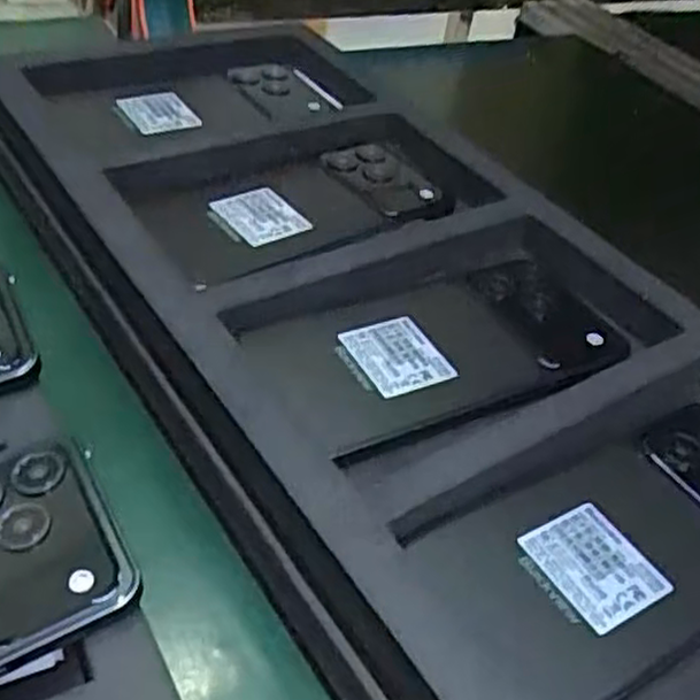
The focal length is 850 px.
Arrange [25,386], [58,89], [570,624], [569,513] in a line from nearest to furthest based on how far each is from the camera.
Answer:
[570,624]
[569,513]
[25,386]
[58,89]

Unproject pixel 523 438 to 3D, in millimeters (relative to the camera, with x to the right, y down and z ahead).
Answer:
(64, 33, 313)

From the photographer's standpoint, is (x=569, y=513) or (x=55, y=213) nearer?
(x=569, y=513)

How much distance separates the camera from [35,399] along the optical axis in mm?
327

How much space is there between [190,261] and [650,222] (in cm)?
50.5

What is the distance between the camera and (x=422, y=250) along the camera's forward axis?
396 millimetres

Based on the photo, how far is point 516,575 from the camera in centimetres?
27.6

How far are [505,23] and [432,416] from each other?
731mm

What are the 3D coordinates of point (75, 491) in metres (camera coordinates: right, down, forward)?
(-0.093, 0.048, 0.285)

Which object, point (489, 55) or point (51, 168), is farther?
point (489, 55)

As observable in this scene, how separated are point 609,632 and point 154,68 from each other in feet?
1.326

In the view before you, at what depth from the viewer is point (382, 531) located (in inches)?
10.65

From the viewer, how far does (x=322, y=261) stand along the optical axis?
382mm

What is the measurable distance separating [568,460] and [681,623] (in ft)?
0.218

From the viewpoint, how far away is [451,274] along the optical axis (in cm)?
38.9

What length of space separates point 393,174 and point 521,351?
0.145 meters

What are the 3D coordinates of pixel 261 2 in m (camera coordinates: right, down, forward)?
(-0.080, -0.316, 0.765)

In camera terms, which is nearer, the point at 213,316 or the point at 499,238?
the point at 213,316

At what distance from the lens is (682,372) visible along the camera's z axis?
0.349 meters

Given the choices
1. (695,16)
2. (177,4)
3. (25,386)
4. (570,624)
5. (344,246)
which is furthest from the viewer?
(695,16)

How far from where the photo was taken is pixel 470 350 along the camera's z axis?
0.359 meters

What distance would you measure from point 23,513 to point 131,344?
0.102m

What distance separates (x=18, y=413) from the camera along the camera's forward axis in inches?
12.62
